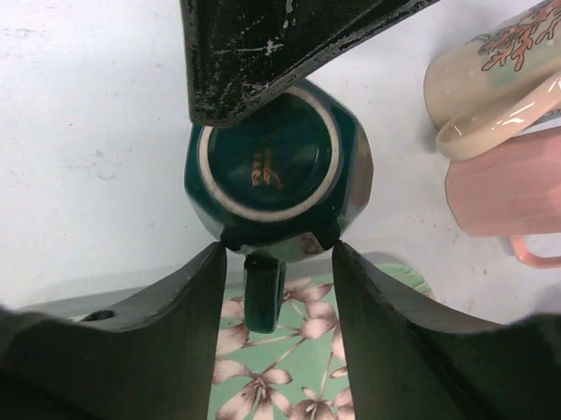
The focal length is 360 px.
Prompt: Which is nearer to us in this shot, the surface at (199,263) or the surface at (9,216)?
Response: surface at (199,263)

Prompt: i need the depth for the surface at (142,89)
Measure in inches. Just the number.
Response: 8.6

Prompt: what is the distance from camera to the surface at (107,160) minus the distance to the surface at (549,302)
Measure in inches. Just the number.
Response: -5.7

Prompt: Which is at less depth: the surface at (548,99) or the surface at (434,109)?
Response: surface at (548,99)

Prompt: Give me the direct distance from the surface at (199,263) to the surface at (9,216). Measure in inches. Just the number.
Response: 5.4

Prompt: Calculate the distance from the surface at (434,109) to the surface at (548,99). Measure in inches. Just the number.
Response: 3.4

